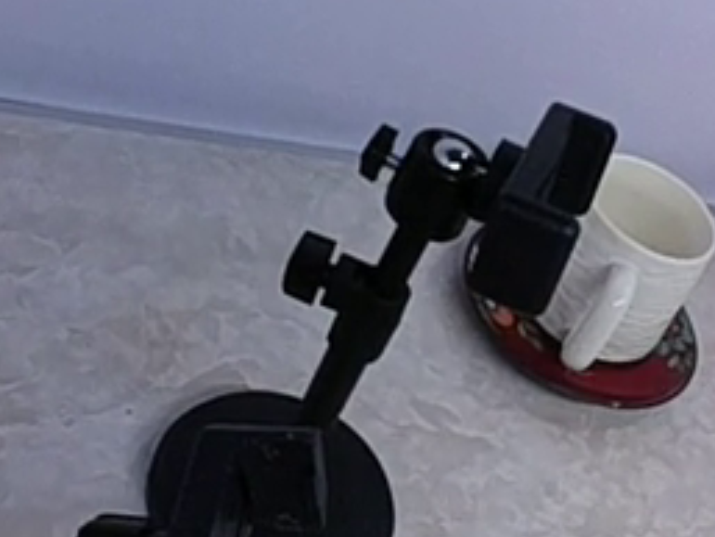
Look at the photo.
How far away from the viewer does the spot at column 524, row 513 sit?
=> 48.3 centimeters
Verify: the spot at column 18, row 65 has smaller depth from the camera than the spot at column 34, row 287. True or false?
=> false
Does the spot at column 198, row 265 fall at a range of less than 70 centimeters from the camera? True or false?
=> true
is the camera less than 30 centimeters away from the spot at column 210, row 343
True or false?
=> false
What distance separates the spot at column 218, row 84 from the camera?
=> 60.6 centimeters
